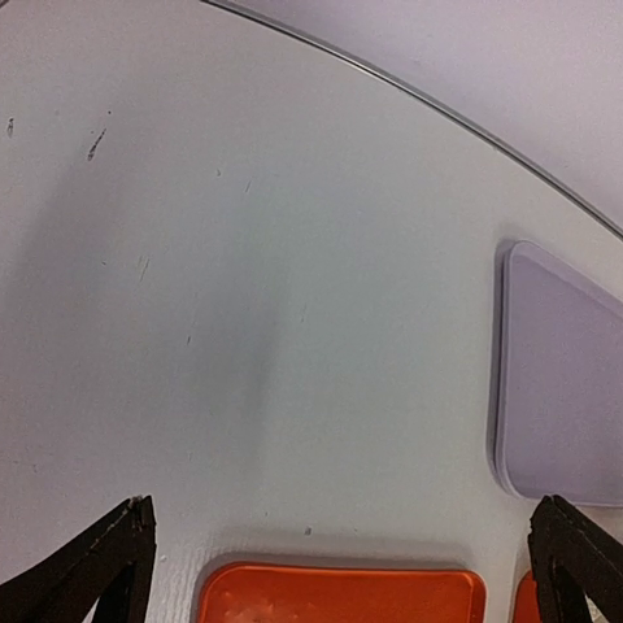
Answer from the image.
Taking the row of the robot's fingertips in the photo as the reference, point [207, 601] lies below it.
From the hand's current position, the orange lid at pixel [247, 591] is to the left.
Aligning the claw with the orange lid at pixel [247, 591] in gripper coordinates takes 49 millimetres to the left and 129 millimetres down.
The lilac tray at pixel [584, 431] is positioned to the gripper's right.
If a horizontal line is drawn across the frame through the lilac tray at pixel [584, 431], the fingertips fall below it.
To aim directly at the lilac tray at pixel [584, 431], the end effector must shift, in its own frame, down.
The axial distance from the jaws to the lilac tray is 202 millimetres.
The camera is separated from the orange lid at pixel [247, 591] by 192 millimetres.
